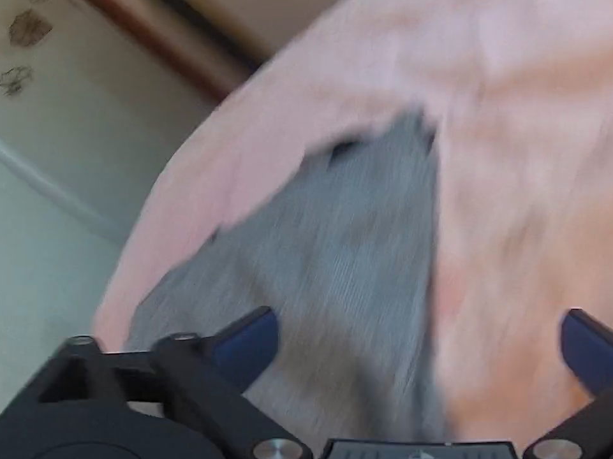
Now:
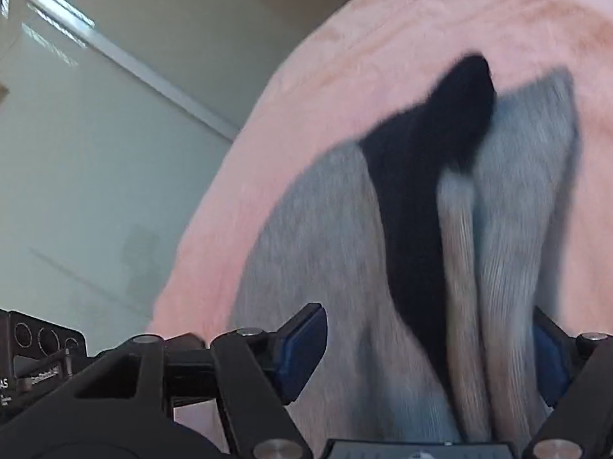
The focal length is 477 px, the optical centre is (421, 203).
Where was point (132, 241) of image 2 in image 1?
[47, 329]
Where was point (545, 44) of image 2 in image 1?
[316, 115]
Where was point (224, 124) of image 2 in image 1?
[109, 224]
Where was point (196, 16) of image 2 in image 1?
[85, 133]
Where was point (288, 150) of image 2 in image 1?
[170, 223]
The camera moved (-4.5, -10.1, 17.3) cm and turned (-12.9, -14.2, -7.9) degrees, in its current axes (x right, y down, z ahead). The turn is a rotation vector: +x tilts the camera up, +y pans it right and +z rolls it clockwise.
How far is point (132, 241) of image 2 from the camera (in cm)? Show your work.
Same point in image 1: (47, 329)
Lens distortion: too large to triangulate
Depth by eye ≈ 83.4 cm
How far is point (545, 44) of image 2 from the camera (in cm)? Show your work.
Same point in image 1: (316, 115)
Lens distortion: too large to triangulate
Depth by eye ≈ 26.3 cm
